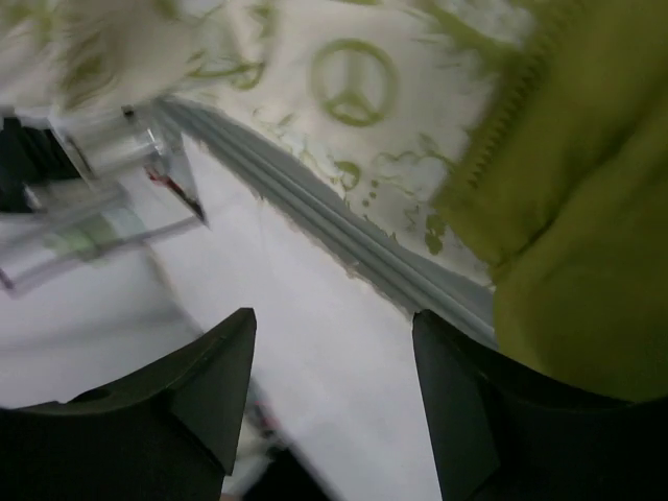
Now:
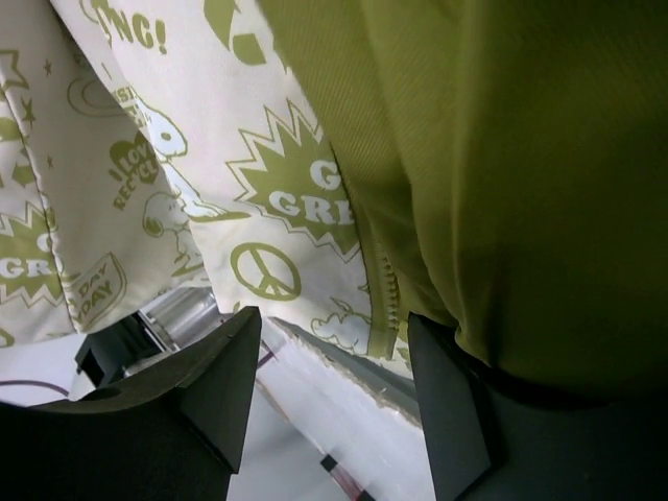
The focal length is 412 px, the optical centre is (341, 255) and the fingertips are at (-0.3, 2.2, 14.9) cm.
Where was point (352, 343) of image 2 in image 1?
[414, 189]
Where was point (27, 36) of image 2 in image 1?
out of view
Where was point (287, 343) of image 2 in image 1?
[243, 203]
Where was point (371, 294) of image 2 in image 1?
[470, 137]
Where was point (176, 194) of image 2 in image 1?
out of view
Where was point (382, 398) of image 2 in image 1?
[353, 270]
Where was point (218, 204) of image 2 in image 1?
out of view
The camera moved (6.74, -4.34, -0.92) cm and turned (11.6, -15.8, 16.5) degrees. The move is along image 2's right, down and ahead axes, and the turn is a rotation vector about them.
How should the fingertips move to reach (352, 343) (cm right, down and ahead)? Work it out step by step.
Same point in image 1: (414, 189)
Lens distortion: small
Without the rotation = (414, 189) rotated by (-11.6, 15.8, -16.5) degrees = (525, 234)
Parallax in x = 525 − 352 = 173 px
Pixels from centre = 525 − 341 = 184 px
Depth = (focal length × move right − pixels from centre × move ahead) / parallax = (412 × 6.74 − 184 × (-0.92)) / 173 = (2776.88 − (-169.28)) / 173 = 2946.16 / 173 = 17.0 cm
Right of the camera = (x − centre x) × depth / focal length = (352 − 341) × 17.0 / 412 = 0.5 cm
Down from the camera = (y − centre y) × depth / focal length = (343 − 255) × 17.0 / 412 = 3.6 cm
Offset = (right, down, depth) − fingertips = (0.5, 3.6, 17.0) − (-0.3, 2.2, 14.9) = (0.8, 1.4, 2.1) cm
Is that point where the fingertips would close? no
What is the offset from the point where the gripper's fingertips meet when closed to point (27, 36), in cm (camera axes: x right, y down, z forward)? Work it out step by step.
Same point in image 1: out of view, so can't triangulate
Estimated depth ≈ 17.1 cm
Right of the camera ≈ -13.2 cm
Down from the camera ≈ -9.2 cm
Offset = (right, down, depth) − fingertips = (-13.2, -9.2, 17.1) − (-0.3, 2.2, 14.9) = (-12.9, -11.4, 2.2) cm
Is that point where the fingertips would close? no
